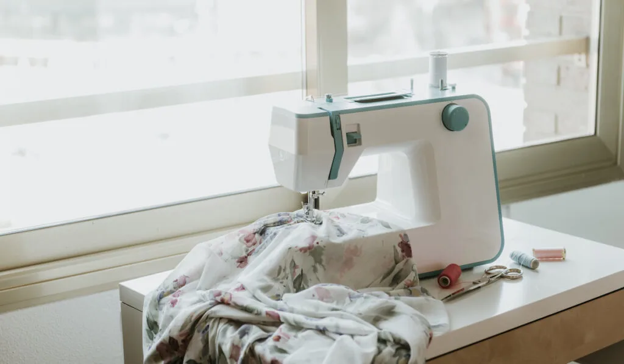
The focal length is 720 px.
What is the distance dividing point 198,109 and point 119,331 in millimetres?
548

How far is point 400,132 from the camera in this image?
49.6 inches

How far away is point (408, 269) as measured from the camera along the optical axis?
1.23m

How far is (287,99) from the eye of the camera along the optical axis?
1.84 m

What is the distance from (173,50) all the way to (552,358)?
3.45 feet

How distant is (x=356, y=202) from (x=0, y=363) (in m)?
0.93

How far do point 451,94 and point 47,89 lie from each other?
0.86 meters

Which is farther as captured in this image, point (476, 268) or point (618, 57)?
point (618, 57)

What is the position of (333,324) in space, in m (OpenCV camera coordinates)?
(0.03, 0.20, 1.03)

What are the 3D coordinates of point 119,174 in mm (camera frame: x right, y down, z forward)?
(-444, -17, 1665)

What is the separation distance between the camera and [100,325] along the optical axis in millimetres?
1598

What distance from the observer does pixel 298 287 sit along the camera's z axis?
1.17 metres

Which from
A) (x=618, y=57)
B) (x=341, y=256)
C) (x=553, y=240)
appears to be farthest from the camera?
(x=618, y=57)

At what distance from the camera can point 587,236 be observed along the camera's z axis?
229cm

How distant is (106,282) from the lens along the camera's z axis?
1606 mm

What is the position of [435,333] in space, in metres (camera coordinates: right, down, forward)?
(0.19, 0.23, 1.09)

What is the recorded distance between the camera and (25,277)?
4.99 ft

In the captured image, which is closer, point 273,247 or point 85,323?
point 273,247

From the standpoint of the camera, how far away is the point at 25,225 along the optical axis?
1.57 meters

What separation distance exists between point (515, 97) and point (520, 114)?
2.3 inches

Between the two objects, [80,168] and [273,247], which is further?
[80,168]

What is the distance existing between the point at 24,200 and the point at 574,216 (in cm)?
163

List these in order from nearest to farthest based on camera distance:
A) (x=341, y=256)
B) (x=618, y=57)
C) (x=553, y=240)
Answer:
(x=341, y=256), (x=553, y=240), (x=618, y=57)
